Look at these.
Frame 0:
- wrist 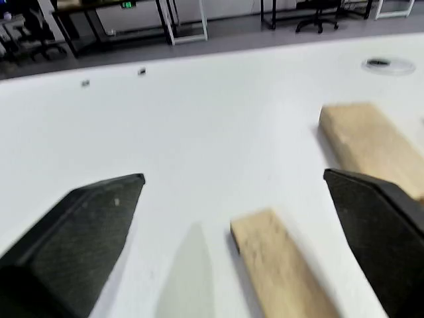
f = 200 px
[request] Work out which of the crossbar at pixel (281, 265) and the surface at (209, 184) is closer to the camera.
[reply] The crossbar at pixel (281, 265).
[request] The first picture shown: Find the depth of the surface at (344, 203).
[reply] 8.2 centimetres.
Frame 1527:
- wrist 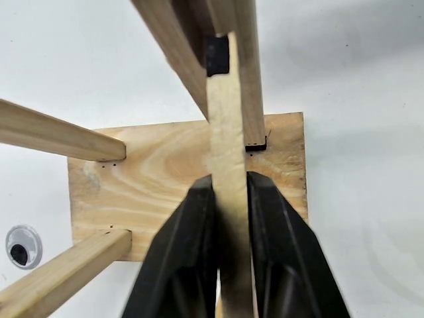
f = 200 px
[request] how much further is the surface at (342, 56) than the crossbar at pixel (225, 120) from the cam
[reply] 12.6 centimetres.
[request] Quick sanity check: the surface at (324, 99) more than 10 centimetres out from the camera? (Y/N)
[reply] Y.
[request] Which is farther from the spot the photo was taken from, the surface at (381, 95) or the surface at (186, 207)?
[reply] The surface at (381, 95).
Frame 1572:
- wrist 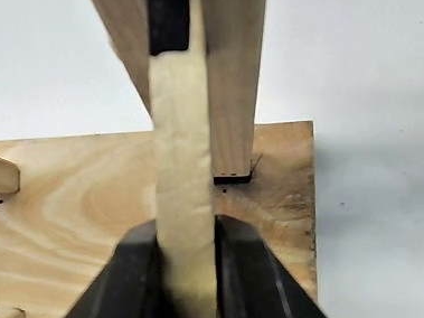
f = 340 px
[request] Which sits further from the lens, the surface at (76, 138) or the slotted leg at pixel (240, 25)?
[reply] The surface at (76, 138).
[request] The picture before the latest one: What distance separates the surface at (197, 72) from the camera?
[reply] 7.9 centimetres.
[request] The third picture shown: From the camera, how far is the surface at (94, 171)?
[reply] 15.3 centimetres.
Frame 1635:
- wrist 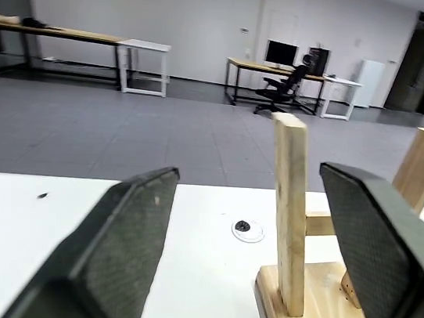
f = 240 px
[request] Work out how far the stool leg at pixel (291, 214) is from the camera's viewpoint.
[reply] 19.8 centimetres.
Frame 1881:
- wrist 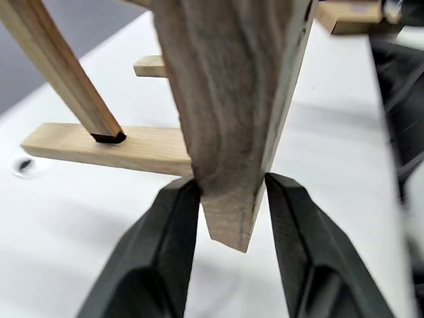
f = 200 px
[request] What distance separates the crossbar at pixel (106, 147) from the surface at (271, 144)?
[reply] 10.6 centimetres.
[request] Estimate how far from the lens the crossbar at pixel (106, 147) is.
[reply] 12.8 centimetres.
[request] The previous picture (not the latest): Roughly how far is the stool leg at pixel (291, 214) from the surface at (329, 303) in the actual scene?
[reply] 14.8 centimetres.
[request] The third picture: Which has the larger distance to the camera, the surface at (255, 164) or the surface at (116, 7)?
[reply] The surface at (255, 164).
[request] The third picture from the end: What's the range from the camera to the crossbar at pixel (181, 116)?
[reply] 7.2 centimetres.
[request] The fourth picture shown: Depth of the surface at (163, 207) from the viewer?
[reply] 8.9 centimetres.
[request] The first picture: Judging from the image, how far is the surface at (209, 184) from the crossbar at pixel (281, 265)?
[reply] 8.3 centimetres.
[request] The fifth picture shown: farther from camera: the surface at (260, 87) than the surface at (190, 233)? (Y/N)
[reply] N.
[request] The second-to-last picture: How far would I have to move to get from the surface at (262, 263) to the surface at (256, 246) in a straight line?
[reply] 3.2 centimetres.
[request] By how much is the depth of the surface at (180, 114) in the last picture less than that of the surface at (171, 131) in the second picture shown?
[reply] 8.6 centimetres.
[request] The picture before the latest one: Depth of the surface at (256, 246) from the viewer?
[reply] 36.8 centimetres.
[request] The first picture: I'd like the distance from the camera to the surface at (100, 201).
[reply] 6.5 centimetres.
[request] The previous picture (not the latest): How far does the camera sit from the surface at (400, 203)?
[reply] 5.8 centimetres.
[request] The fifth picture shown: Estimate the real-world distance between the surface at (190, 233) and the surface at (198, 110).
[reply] 4.8 centimetres.
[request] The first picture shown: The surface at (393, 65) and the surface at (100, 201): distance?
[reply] 40.4 centimetres.
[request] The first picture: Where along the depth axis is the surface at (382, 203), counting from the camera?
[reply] 6.1 centimetres.
